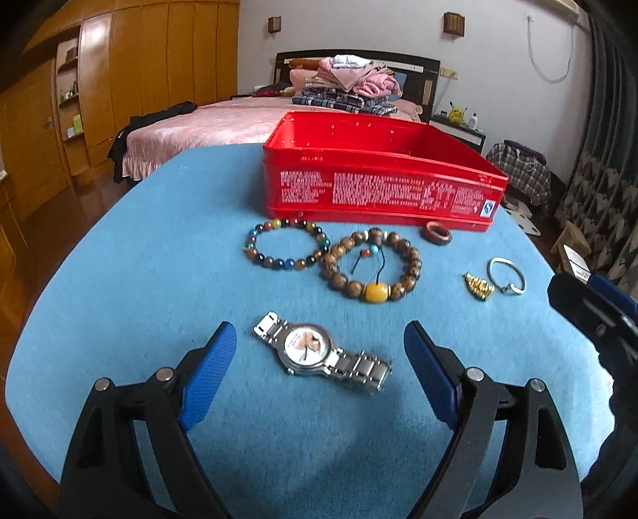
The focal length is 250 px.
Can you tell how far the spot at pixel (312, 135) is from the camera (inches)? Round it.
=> 14 in.
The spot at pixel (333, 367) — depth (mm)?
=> 115 mm.
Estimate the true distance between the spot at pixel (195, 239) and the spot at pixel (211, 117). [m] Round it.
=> 1.14 m.
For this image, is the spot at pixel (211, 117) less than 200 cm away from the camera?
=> Yep.
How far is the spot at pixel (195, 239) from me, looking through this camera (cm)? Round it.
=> 19 cm.
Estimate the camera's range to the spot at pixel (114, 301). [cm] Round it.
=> 14 cm.
